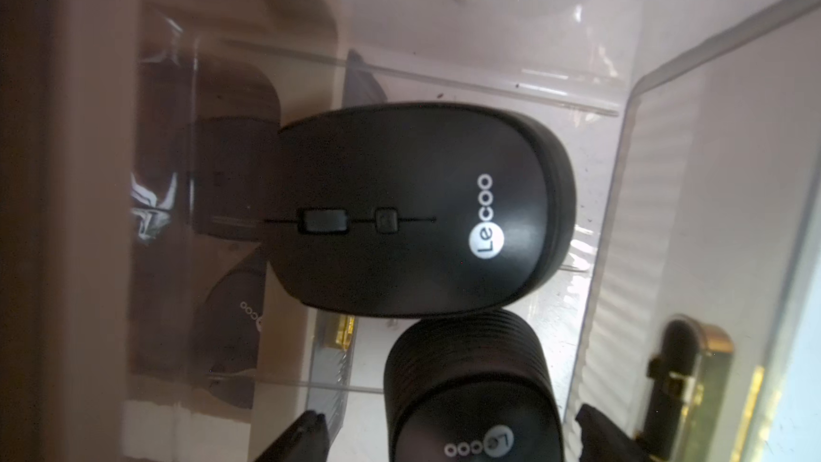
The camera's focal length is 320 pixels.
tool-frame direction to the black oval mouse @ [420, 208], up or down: up
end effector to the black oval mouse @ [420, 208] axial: 2.1 centimetres
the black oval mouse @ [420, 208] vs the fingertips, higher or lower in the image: higher
